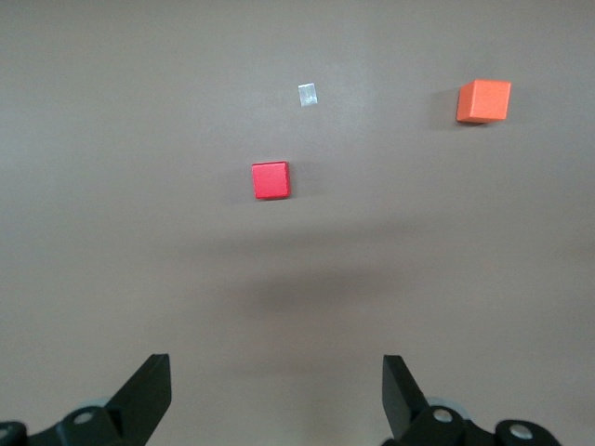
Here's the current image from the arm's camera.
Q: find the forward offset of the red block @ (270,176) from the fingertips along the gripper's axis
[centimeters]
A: 35.3 cm
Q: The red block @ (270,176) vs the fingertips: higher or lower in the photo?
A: higher
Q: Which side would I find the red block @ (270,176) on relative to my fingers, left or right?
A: left
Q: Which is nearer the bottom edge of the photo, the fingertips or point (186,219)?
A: the fingertips
